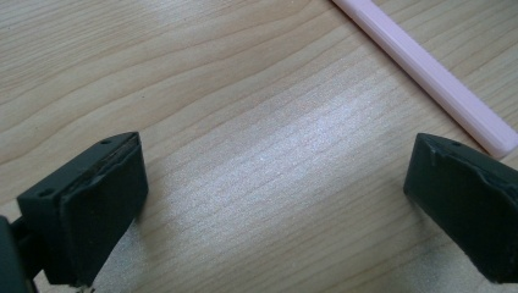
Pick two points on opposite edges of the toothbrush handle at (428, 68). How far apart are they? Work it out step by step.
Real span ≈ 1.2 cm
Edge pixels: (417, 81), (436, 60)
Apparent span = √((436 − 417)² + (81 − 60)²) = 28 px
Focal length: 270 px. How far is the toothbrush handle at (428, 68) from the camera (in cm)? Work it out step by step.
Distance from the camera = focal length × real span / apparent span = 270 × 1.2 / 28 = 11.6 cm
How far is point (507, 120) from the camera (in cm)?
11.1
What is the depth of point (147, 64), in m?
0.12
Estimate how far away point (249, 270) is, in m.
0.09
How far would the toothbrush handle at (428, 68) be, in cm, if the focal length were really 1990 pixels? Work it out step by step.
Distance from the camera = focal length × real span / apparent span = 1990 × 1.2 / 28 = 85.3 cm
